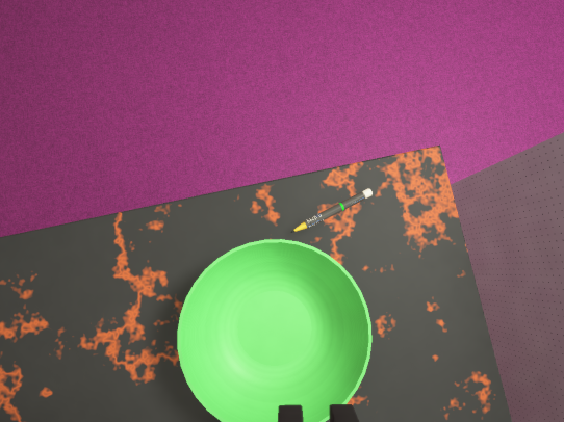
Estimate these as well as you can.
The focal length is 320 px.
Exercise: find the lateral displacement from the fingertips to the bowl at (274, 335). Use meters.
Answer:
0.026m to the left
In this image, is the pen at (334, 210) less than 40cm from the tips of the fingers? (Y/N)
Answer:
Y
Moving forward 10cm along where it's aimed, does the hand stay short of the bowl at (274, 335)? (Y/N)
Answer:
Y
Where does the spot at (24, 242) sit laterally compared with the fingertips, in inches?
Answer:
11.5in to the left
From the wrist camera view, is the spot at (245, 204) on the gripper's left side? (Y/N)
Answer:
Y
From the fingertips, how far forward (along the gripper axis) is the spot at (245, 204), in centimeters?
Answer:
22.3cm
